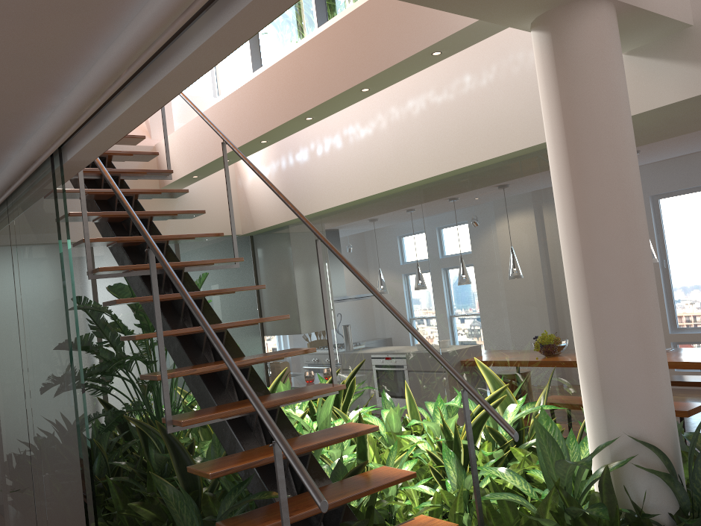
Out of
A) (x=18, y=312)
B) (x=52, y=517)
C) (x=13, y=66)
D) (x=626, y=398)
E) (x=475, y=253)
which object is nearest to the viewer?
(x=13, y=66)

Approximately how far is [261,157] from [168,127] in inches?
35.8

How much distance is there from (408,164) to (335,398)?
162cm

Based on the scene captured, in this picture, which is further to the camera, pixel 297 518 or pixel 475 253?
pixel 475 253

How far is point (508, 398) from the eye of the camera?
347cm

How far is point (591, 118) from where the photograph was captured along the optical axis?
8.11ft

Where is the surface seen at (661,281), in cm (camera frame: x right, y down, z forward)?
(375, 22, 795)

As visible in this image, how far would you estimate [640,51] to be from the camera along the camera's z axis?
10.2ft

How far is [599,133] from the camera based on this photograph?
8.09ft

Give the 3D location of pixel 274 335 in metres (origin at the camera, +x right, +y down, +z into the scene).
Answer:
(-0.72, 0.68, 6.23)

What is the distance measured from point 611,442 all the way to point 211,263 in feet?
6.90

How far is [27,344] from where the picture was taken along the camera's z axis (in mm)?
3295

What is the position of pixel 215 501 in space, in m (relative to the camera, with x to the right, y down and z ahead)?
(-0.61, 1.08, 3.02)

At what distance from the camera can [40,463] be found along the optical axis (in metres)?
3.23

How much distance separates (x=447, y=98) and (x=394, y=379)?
207 cm

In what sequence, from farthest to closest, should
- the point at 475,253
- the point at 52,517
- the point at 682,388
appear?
1. the point at 682,388
2. the point at 475,253
3. the point at 52,517

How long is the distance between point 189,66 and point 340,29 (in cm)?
199

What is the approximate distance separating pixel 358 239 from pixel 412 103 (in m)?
1.22

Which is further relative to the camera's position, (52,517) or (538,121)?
(538,121)

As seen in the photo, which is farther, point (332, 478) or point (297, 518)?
point (332, 478)

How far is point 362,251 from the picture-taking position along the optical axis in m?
5.10

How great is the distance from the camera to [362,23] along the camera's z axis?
11.6ft

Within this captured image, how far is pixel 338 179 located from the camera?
5041 mm
